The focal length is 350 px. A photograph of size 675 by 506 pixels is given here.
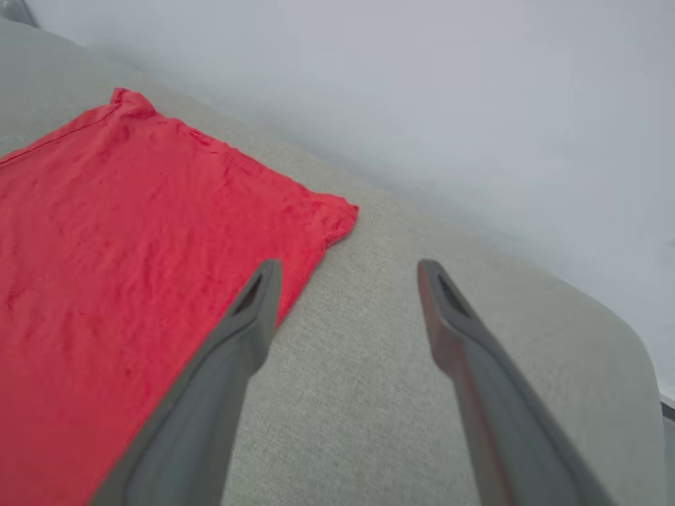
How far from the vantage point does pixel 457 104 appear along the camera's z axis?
46.9 centimetres

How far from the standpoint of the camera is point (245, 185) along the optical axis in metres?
0.382

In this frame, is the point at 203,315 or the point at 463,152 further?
the point at 463,152

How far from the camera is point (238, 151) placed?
0.416 metres

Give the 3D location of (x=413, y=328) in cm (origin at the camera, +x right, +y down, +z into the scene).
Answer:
(7.1, 7.1, 32.0)

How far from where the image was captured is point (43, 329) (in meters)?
0.262

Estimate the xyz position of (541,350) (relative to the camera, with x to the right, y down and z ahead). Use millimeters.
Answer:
(207, 99, 339)

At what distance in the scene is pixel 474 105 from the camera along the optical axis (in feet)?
1.502

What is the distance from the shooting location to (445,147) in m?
0.523

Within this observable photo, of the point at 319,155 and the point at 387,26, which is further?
the point at 319,155

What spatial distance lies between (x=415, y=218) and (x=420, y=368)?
187 millimetres

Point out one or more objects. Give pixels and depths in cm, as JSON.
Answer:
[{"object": "garment", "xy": [72, 281], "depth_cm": 28.6}, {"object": "pale wall", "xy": [528, 105], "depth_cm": 42.7}]

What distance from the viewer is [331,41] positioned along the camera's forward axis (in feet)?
1.602

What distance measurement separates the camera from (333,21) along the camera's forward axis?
18.37 inches

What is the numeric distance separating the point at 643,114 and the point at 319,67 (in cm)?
43.1

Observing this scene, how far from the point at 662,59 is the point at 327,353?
0.454 m

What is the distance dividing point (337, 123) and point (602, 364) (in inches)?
19.72

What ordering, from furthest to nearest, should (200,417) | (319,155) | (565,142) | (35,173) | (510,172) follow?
(319,155), (510,172), (565,142), (35,173), (200,417)
